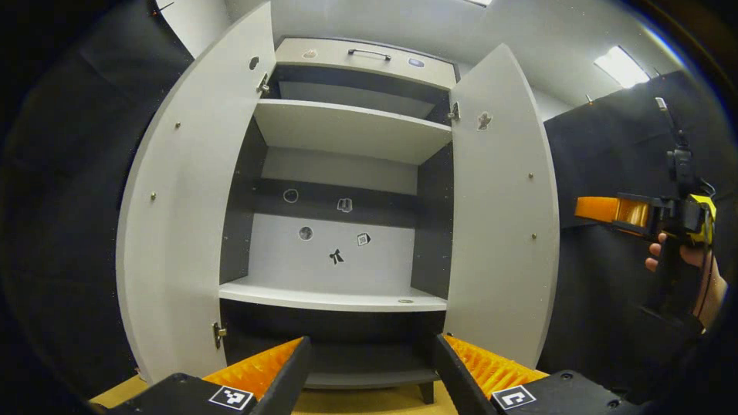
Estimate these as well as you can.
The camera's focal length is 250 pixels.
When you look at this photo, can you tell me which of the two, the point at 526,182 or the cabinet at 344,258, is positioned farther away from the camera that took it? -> Farther: the cabinet at 344,258
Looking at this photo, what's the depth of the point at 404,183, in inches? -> Roughly 28.3 in from the viewpoint.
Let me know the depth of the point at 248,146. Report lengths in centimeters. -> Its depth is about 47.1 cm.
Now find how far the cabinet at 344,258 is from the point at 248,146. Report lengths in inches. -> Close to 15.7 in.
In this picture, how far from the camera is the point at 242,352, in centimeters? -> That's 39.8 cm.
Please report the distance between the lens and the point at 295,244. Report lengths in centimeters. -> 62.0 cm from the camera.
